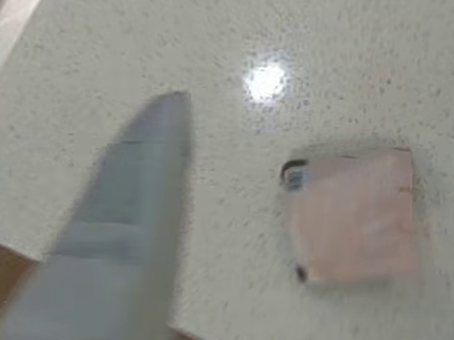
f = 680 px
The sachet at column 351, row 215 has a depth from the camera of four hundred fifteen millimetres.
Edge to edge, the sachet at column 351, row 215 spans seventy-seven millimetres.
